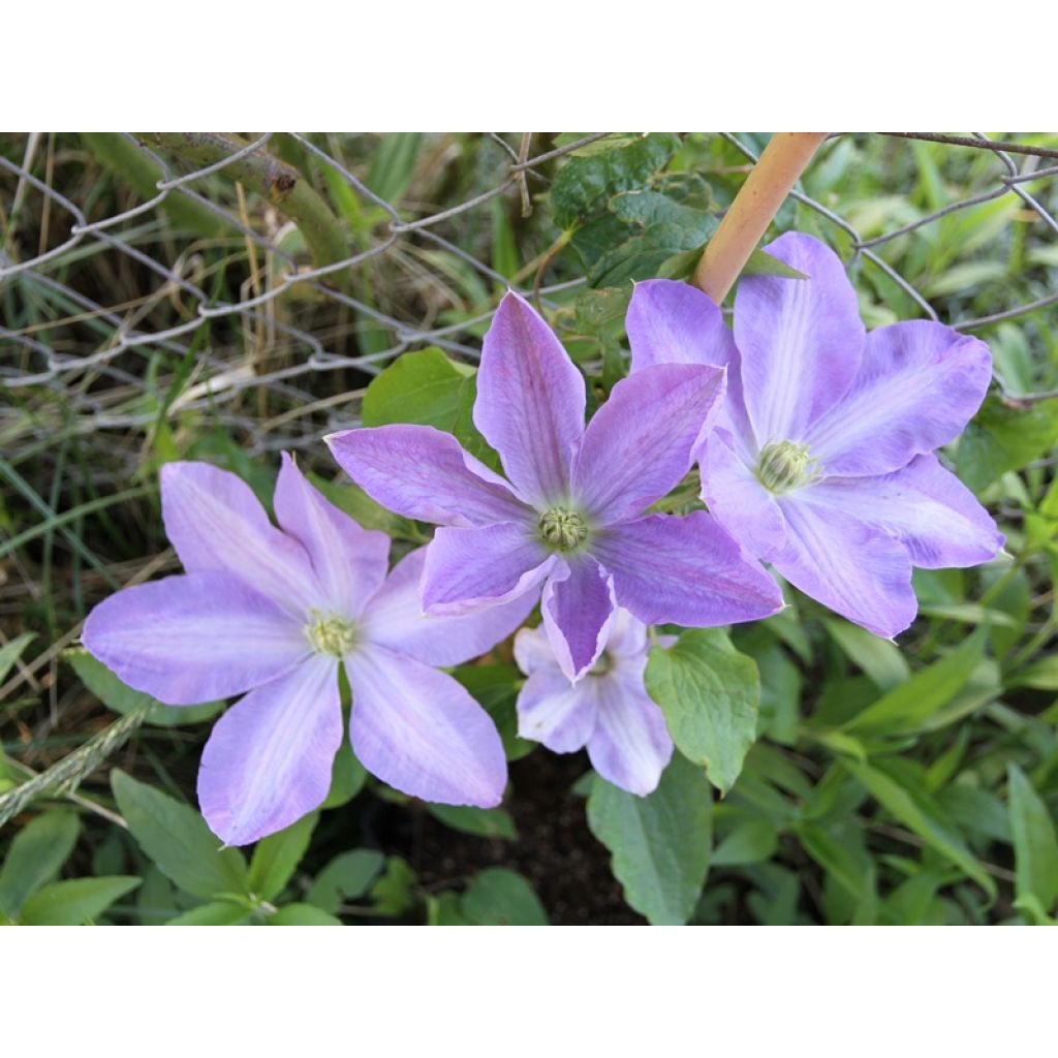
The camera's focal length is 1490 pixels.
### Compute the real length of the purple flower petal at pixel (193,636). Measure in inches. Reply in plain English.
The maximum extent of the purple flower petal at pixel (193,636) is roughly 2.8 inches.

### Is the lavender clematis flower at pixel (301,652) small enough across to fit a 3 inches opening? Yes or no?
no

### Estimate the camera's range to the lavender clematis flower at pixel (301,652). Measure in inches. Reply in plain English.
The photo places the lavender clematis flower at pixel (301,652) at a depth of 18.8 inches.

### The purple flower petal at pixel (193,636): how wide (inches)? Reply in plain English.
Measured across, the purple flower petal at pixel (193,636) comes to 1.6 inches.

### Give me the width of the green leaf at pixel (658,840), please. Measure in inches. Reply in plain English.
The width across the green leaf at pixel (658,840) works out to 1.4 inches.

